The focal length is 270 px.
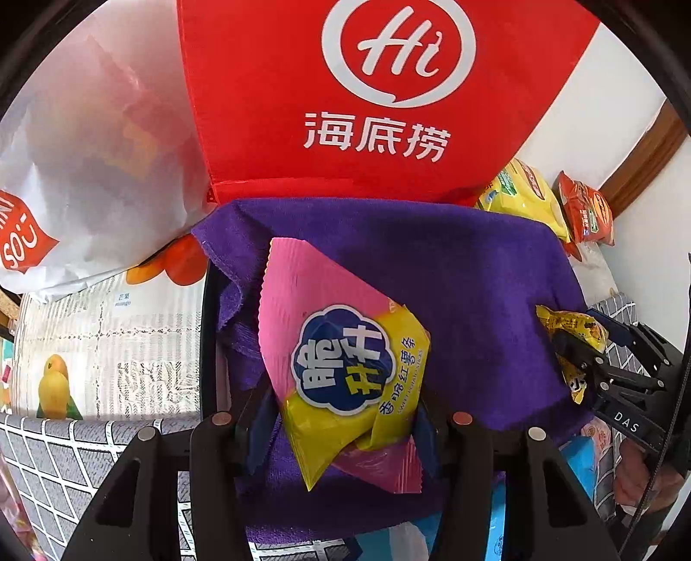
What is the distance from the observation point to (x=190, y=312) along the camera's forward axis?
0.169 metres

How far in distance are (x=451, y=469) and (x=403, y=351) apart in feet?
0.140

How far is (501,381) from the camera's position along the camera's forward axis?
6.76 inches

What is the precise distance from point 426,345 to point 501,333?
0.142 metres

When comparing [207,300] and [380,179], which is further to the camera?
[380,179]

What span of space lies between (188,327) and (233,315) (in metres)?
0.052

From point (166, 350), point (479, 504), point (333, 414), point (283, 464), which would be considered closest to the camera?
point (479, 504)

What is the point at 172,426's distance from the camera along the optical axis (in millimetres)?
125

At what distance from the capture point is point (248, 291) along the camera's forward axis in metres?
0.148

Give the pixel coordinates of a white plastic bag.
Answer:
[86, 173]

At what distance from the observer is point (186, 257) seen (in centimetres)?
18.6

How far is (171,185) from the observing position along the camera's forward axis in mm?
153

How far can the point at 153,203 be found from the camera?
5.75 inches

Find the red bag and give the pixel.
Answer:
(380, 99)

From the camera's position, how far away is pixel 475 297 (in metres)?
0.201

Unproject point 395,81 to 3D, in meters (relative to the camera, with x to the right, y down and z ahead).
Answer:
(0.031, -0.120, 0.107)

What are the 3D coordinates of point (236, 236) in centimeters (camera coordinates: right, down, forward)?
(-6.6, -4.0, 15.7)

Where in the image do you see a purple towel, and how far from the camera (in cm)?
[454, 281], 20.4 cm

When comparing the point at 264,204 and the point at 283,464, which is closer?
the point at 283,464

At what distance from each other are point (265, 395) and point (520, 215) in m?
0.285
